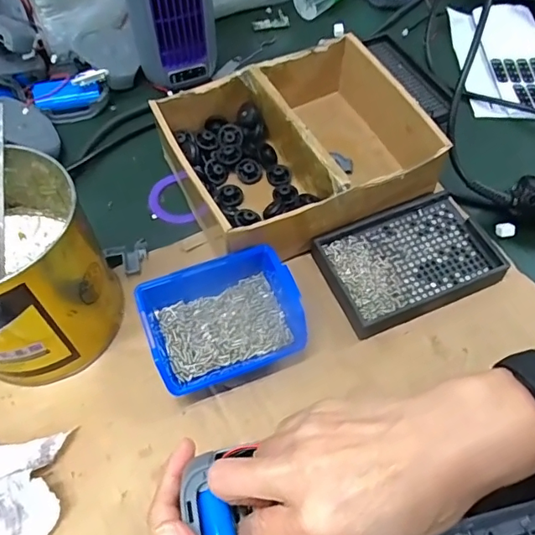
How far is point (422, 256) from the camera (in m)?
0.421
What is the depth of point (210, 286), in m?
0.358
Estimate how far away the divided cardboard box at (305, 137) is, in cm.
46.3
